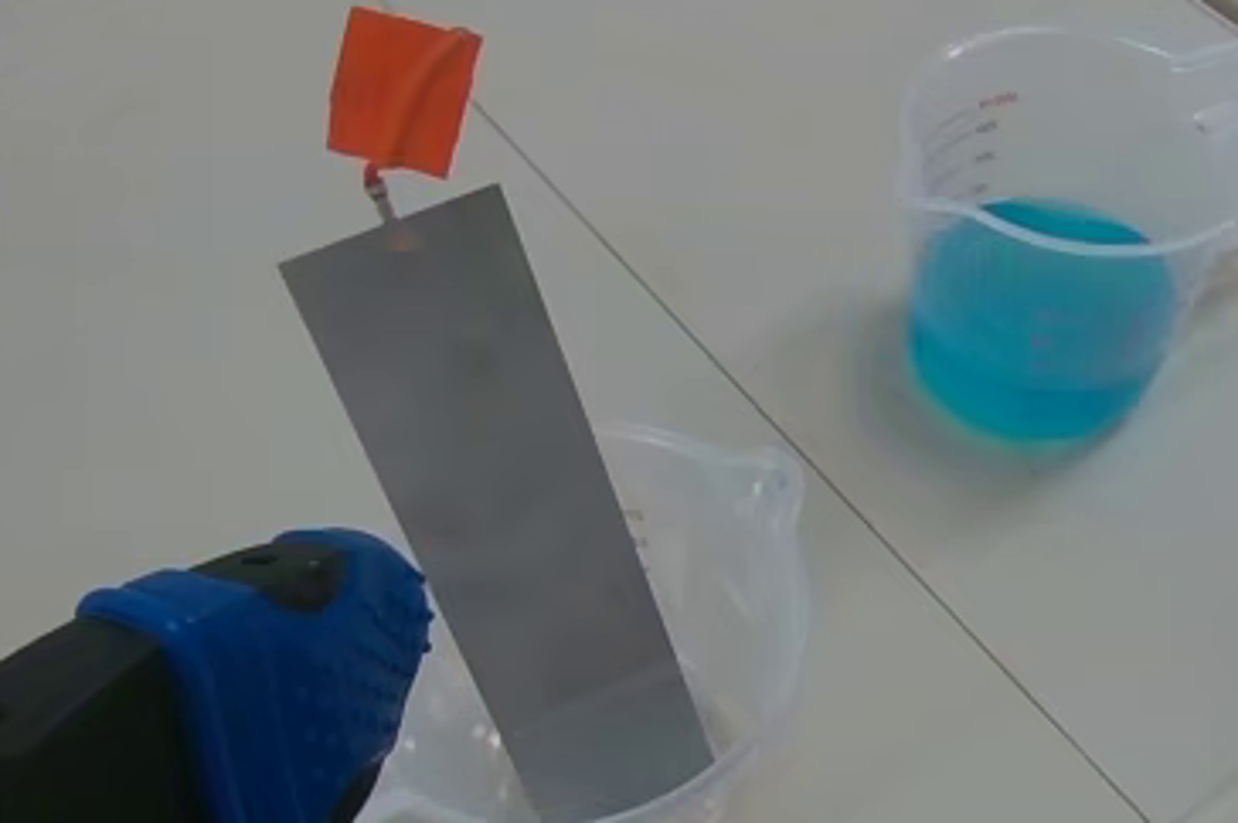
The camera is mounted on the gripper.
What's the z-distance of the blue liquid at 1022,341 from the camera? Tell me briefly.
That's 35 cm.
